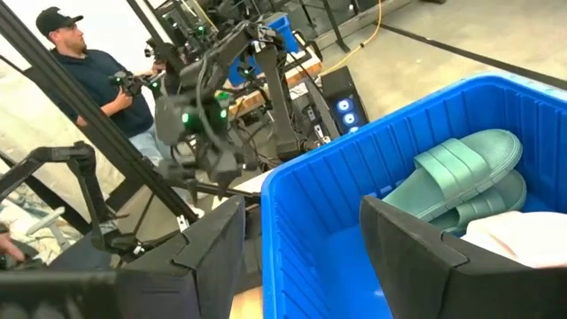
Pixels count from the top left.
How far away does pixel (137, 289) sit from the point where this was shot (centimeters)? 4.0 centimetres
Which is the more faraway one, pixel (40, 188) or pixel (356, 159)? pixel (40, 188)
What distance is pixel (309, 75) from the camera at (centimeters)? 163.6 centimetres
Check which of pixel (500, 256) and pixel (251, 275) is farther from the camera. pixel (251, 275)
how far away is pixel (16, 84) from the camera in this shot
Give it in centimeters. 269.6 centimetres
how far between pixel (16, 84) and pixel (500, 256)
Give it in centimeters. 373.5 centimetres
